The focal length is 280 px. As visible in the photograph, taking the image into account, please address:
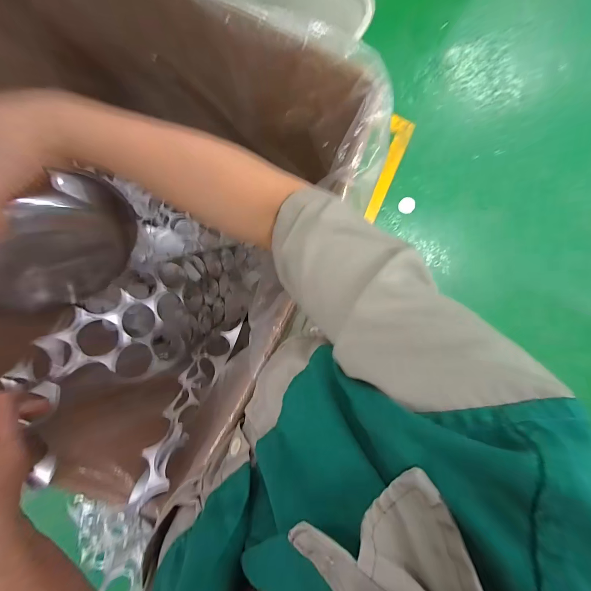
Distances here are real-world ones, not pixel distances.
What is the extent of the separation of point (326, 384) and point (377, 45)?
50.36 inches

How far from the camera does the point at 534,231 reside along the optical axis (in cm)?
120.1

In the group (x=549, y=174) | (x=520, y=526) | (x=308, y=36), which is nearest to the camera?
(x=520, y=526)

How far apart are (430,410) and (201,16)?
1.358 ft

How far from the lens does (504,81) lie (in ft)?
3.320

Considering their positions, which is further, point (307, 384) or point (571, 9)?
point (571, 9)

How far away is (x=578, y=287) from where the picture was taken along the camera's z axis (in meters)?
1.174

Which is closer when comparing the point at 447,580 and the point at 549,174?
the point at 447,580

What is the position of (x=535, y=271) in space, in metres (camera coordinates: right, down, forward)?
(1.075, -0.108, 1.237)

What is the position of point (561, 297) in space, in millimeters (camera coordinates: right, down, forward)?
(1171, 8, 1214)

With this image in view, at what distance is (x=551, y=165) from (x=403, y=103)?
69.6 centimetres

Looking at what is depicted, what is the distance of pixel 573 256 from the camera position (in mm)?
1159

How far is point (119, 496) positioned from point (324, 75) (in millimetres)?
515

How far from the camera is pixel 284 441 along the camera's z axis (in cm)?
20.2

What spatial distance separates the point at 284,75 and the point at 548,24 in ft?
4.926

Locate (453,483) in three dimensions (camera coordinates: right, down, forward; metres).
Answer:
(0.063, 0.075, 0.110)

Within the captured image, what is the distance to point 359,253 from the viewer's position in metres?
0.192

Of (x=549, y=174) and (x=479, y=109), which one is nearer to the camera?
(x=479, y=109)

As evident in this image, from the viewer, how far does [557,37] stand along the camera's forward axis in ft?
3.605

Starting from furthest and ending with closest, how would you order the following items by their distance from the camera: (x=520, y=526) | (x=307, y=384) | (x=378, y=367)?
1. (x=307, y=384)
2. (x=378, y=367)
3. (x=520, y=526)

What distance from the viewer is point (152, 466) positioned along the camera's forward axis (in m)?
0.322

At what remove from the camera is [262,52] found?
32.0 cm

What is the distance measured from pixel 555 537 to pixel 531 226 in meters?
1.500
